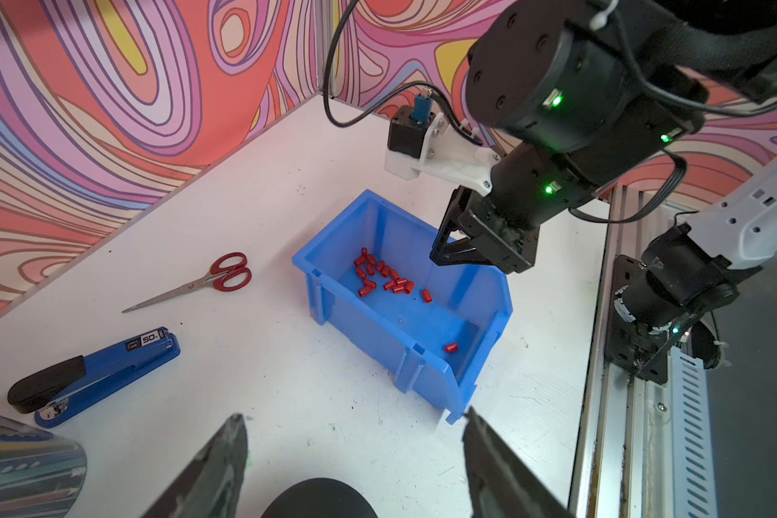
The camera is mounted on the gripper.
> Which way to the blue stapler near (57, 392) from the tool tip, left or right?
Left
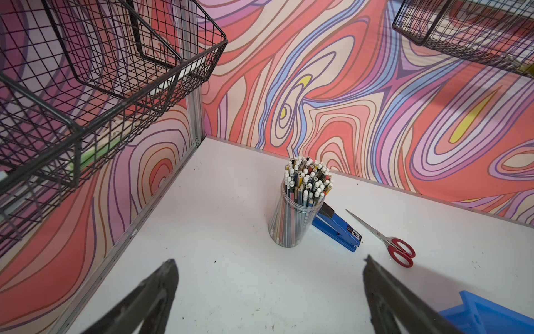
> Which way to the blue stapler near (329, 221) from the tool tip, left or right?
Right
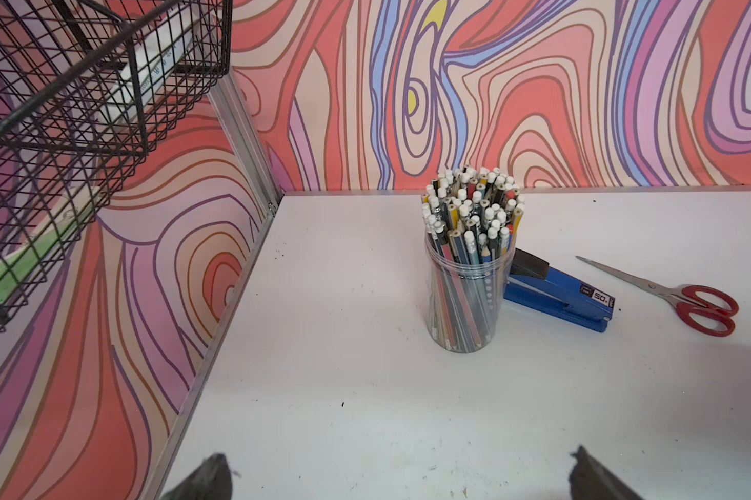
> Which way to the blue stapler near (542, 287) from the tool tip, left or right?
Right
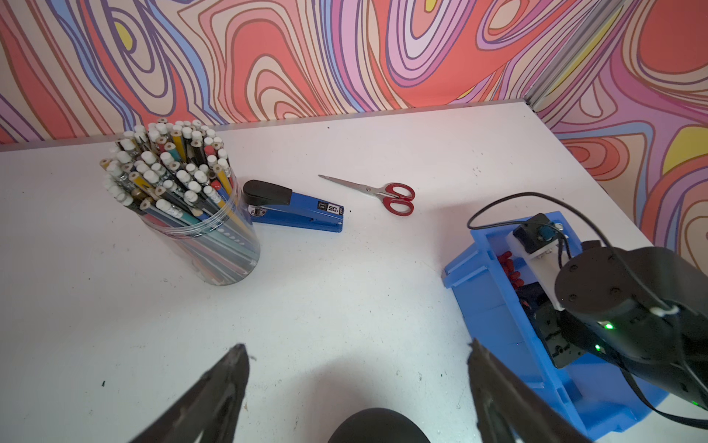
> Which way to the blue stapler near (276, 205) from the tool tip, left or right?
Left
